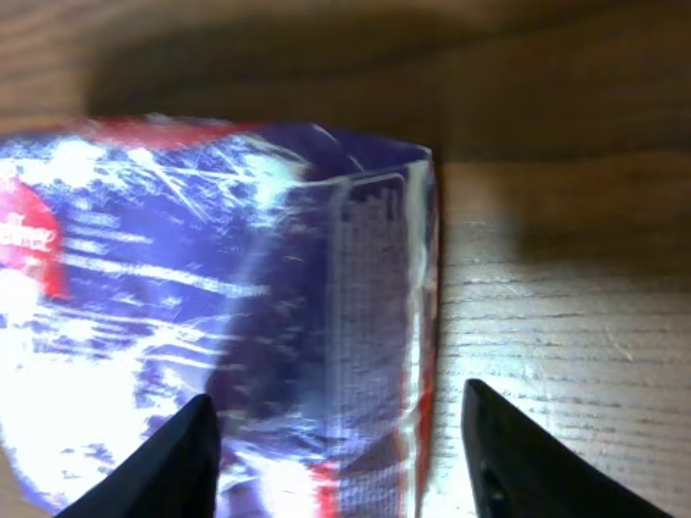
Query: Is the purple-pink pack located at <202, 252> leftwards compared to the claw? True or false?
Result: True
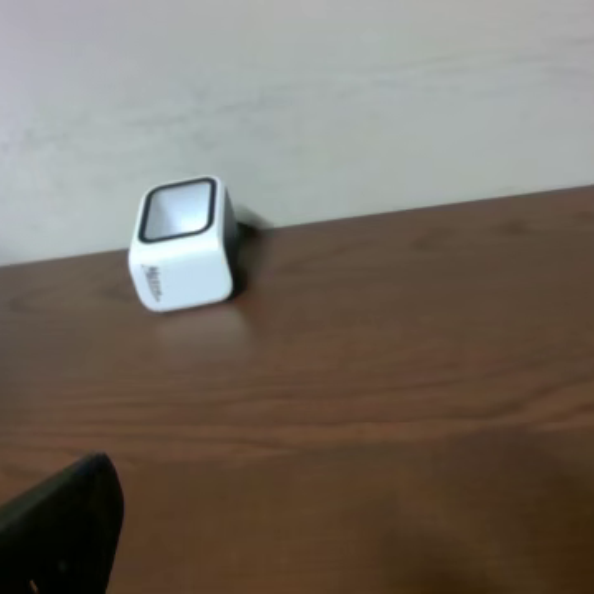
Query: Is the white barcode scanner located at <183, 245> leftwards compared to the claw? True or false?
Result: True
